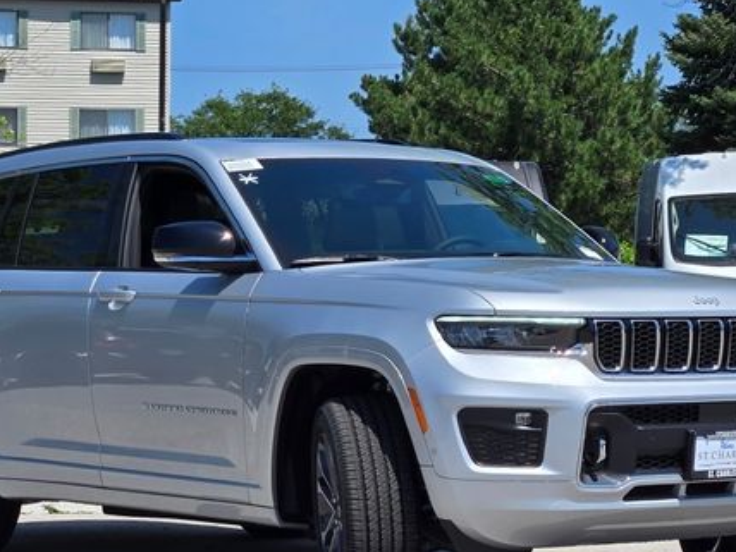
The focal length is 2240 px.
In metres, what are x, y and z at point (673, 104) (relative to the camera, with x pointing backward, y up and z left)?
(-59.52, 4.55, -8.08)

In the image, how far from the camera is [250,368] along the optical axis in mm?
8406

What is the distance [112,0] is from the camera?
69.5 metres

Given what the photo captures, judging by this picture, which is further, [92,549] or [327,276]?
[92,549]

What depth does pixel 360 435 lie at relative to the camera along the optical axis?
786 centimetres

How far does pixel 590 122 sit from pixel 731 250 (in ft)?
127

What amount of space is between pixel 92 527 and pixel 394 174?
3591 millimetres

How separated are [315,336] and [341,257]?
0.64m

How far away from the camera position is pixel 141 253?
9374 millimetres

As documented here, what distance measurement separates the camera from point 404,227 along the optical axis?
8968 mm

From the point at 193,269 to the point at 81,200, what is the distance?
4.11 ft

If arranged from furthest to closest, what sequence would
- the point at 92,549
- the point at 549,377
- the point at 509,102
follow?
1. the point at 509,102
2. the point at 92,549
3. the point at 549,377

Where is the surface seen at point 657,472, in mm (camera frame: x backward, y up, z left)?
(-7732, -676, -999)

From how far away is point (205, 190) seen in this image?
922cm

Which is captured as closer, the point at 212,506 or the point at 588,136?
the point at 212,506

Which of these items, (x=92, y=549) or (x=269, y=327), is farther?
(x=92, y=549)

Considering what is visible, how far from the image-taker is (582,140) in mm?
60650

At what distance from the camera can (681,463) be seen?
776cm

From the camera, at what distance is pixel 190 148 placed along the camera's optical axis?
30.3ft

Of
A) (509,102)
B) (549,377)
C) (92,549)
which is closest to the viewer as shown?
(549,377)

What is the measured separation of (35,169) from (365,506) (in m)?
3.18

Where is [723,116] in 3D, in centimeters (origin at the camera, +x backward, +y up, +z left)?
(-5743, 408, -906)

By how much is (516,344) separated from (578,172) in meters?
51.7
